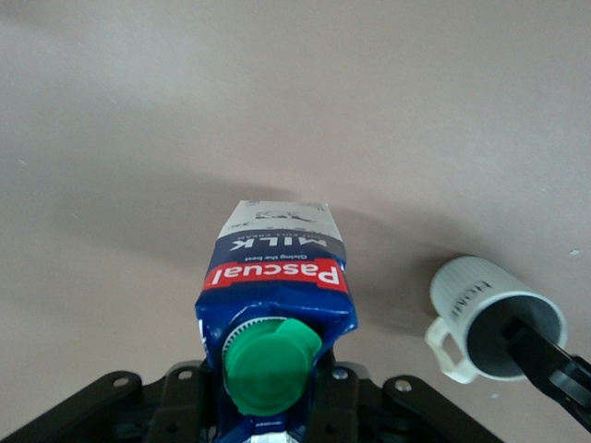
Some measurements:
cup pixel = (479, 305)
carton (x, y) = (277, 268)
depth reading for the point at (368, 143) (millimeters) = 349
